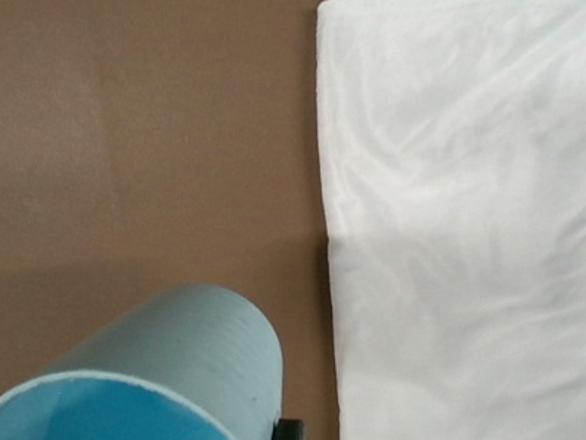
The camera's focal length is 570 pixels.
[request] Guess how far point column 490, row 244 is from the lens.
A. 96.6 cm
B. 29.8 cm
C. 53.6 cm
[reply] B.
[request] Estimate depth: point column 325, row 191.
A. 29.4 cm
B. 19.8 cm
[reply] A.
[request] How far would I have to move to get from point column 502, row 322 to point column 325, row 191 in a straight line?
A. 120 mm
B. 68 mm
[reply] A.
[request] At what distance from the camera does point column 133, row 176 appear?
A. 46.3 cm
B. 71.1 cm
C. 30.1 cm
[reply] C.
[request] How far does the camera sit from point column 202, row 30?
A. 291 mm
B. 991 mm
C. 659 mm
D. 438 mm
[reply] A.
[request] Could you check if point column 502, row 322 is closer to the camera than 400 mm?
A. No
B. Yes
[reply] B.
